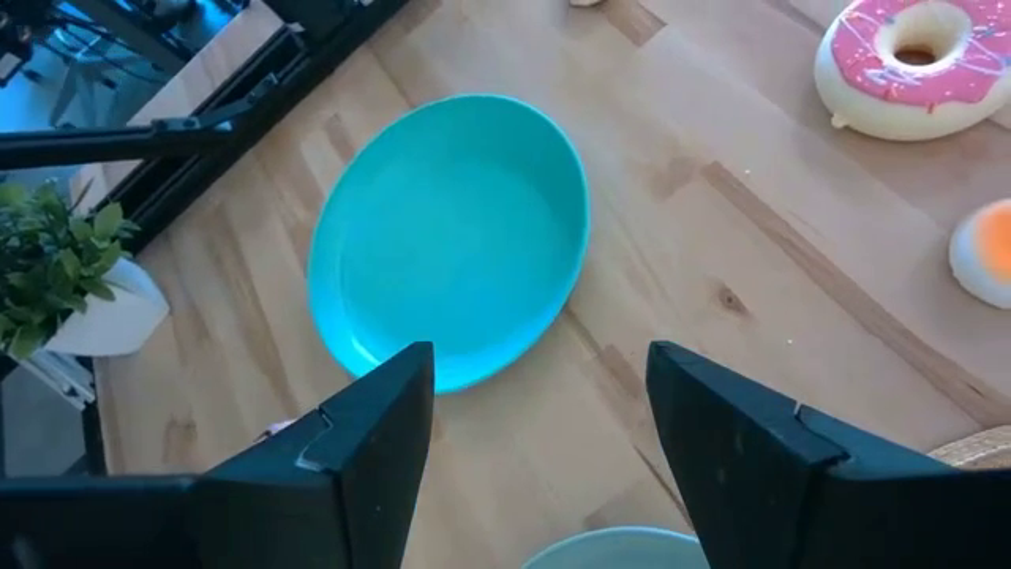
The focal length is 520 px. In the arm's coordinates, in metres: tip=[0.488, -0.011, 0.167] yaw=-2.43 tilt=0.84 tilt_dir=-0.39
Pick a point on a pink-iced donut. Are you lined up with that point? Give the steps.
Pink-iced donut: pixel (901, 100)
Spot straight below the gripper: (683, 432)
Error right in the image ≈ 0.116 m
Error up in the image ≈ 0.139 m
Image right, in the arm's axes = (cos(yaw), sin(yaw)) = (cos(-2.43), sin(-2.43)) = (-0.757, -0.653)
Image up, in the arm's axes = (-sin(yaw), cos(yaw)) = (0.653, -0.757)
Move = error right · image right + error up · image up = 0.116 · (-0.757, -0.653) + 0.139 · (0.653, -0.757) = (0.003, -0.181) m
Target = tip + move = (0.488, -0.011) + (0.003, -0.181) = (0.491, -0.192) m
Distance to move = √(0.003² + (-0.181)²) = 0.181 m
Lined up (within 0.02 m)? 0.181 ≥ 0.02, so no
